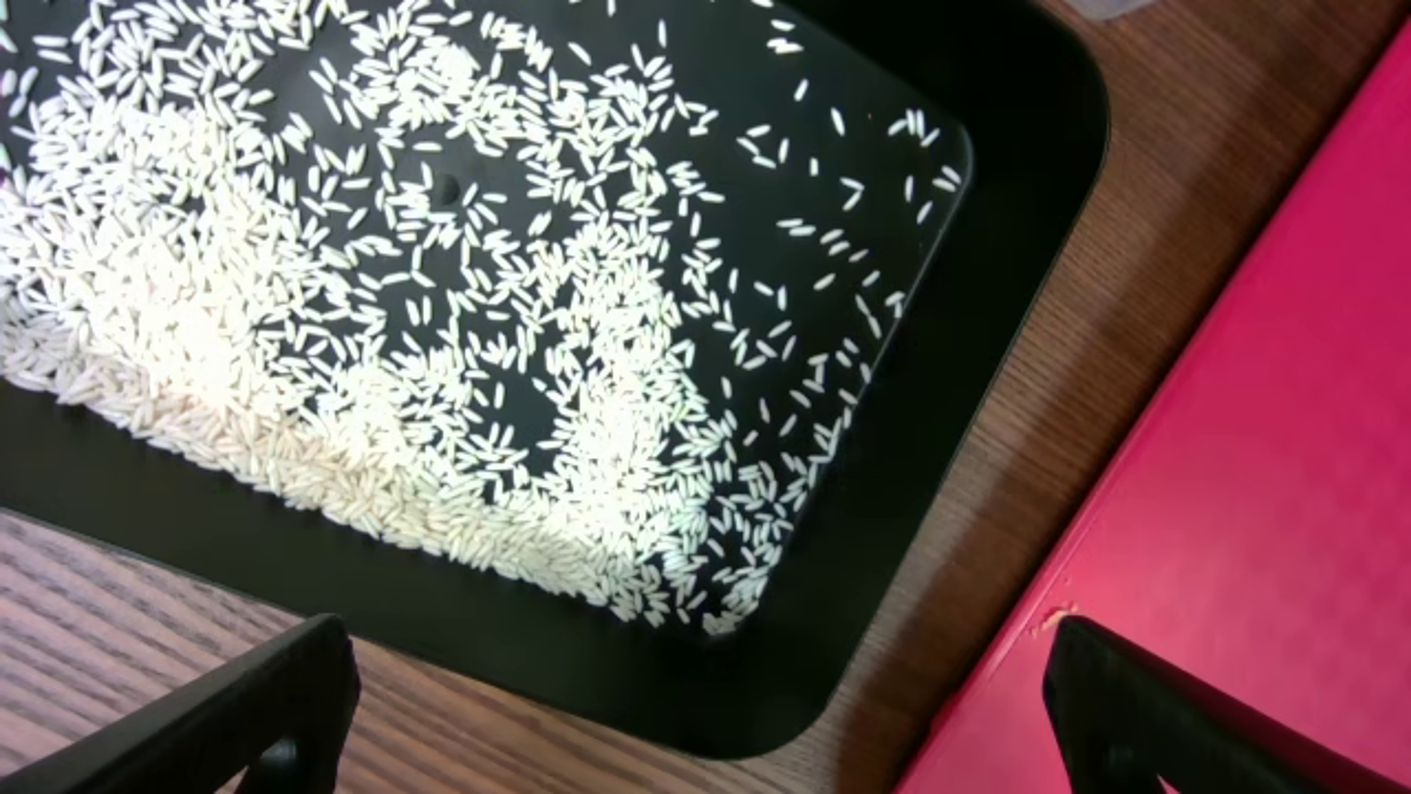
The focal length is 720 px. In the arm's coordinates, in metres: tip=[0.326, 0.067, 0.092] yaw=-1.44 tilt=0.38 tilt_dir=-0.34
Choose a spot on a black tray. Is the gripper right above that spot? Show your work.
Black tray: at (717, 698)
Spot straight below the gripper: (636, 480)
Gap right in the picture ≈ 0.019 m
Gap up in the picture ≈ -0.055 m
Picture right, in the arm's axes = (cos(yaw), sin(yaw)) = (cos(-1.44), sin(-1.44)) = (0.130, -0.991)
Picture up, in the arm's axes = (-sin(yaw), cos(yaw)) = (0.991, 0.130)
Move = gap right × picture right + gap up × picture up = 0.019 × (0.130, -0.991) + (-0.055) × (0.991, 0.130) = (-0.052, -0.026) m
Target = tip + move = (0.326, 0.067) + (-0.052, -0.026) = (0.274, 0.041) m
Distance to move = √((-0.052)² + (-0.026)²) = 0.058 m
Lined up (within 0.02 m)? 0.058 ≥ 0.02, so no
